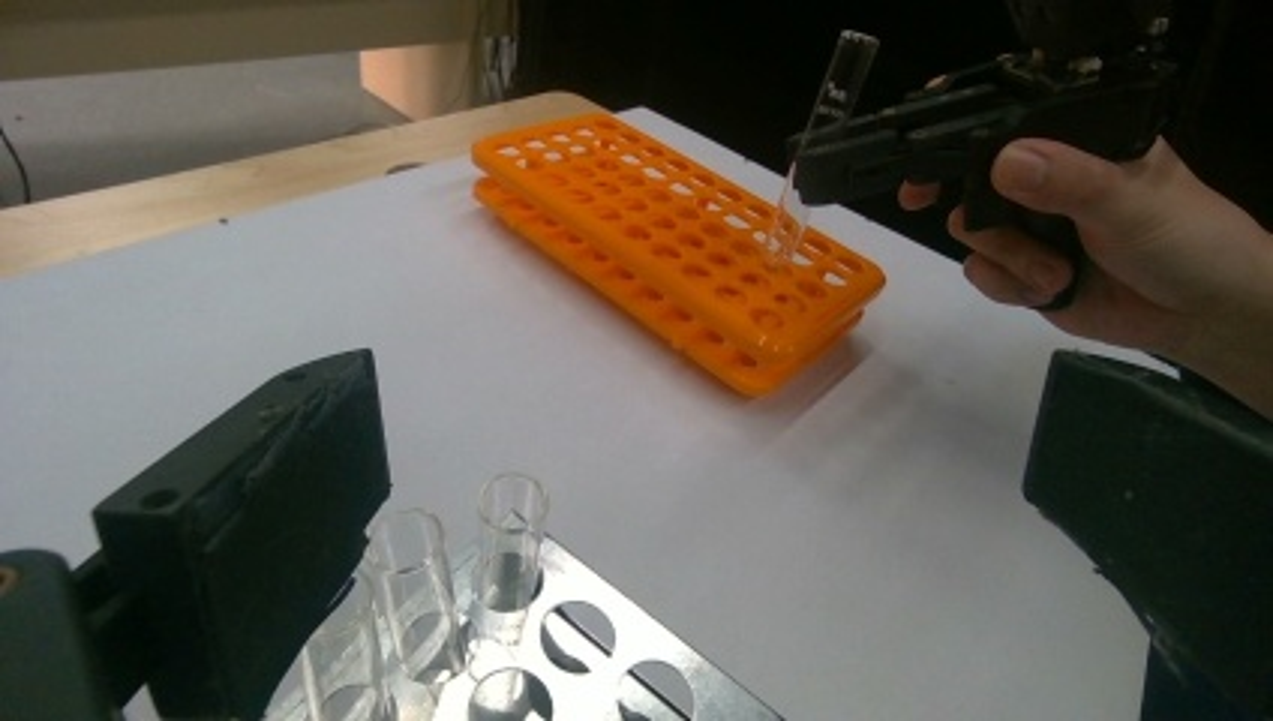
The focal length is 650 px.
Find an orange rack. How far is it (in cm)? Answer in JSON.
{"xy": [625, 211], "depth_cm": 37.7}
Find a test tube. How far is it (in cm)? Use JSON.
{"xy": [854, 46], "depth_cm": 24.4}
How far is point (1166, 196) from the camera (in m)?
0.247
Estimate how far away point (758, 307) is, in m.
0.329
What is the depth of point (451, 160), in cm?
48.6
